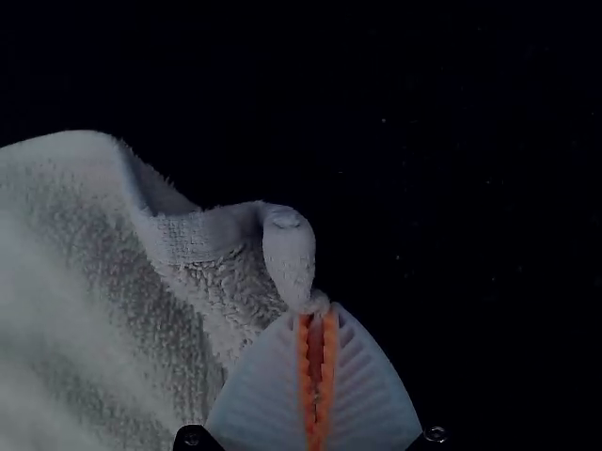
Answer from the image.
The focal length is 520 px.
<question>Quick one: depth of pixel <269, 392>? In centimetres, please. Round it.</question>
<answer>about 11 centimetres</answer>
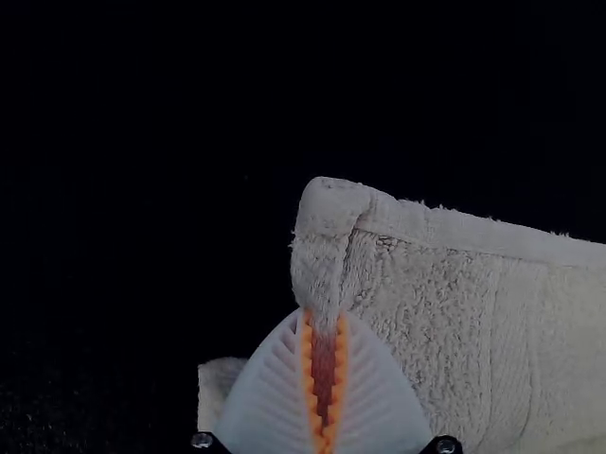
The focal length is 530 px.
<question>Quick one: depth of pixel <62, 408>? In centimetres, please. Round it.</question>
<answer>about 16 centimetres</answer>
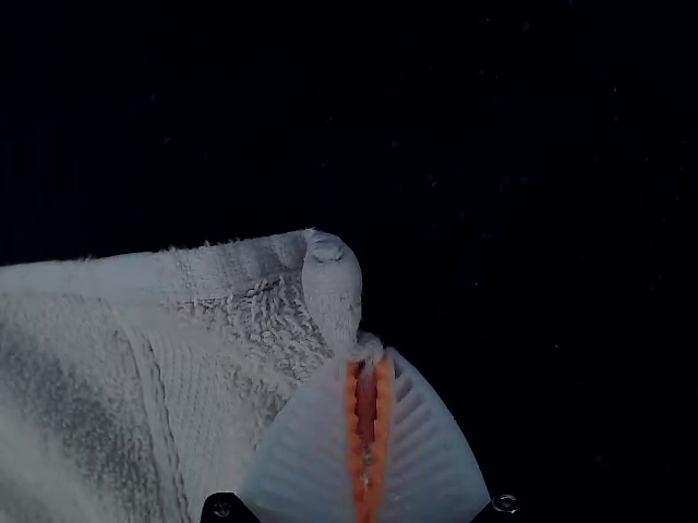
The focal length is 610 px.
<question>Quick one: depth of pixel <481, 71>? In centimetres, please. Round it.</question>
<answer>about 10 centimetres</answer>
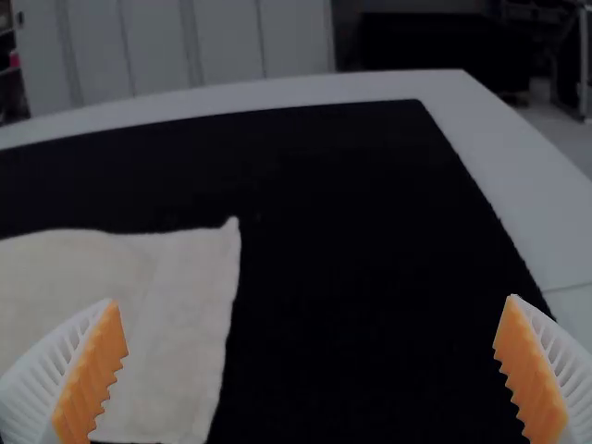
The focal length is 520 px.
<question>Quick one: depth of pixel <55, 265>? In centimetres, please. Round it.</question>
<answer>about 48 centimetres</answer>
